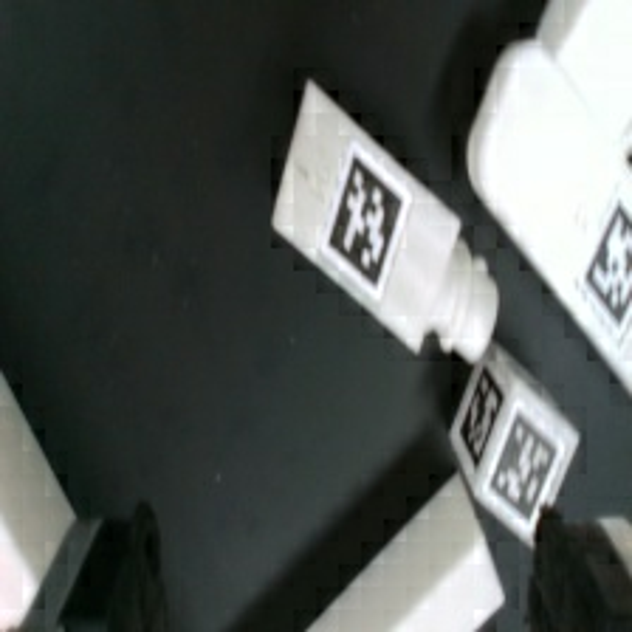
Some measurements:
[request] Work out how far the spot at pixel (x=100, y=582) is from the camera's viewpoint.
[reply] 7.0 cm.
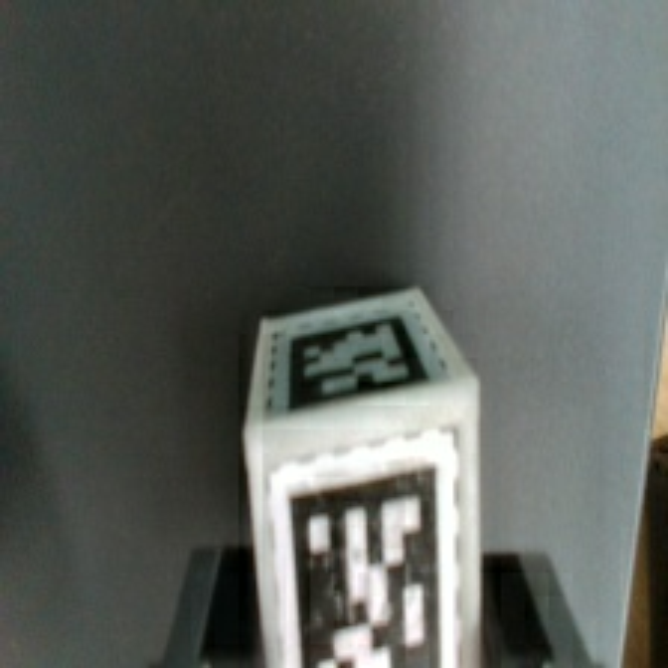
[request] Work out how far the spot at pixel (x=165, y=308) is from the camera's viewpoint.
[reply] 8.9 cm.
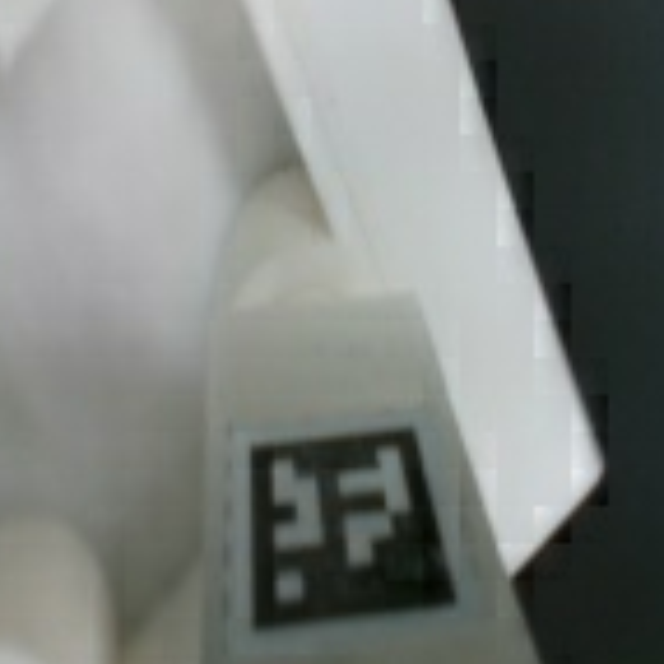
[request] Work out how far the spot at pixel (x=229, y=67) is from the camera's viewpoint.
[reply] 13.4 cm.
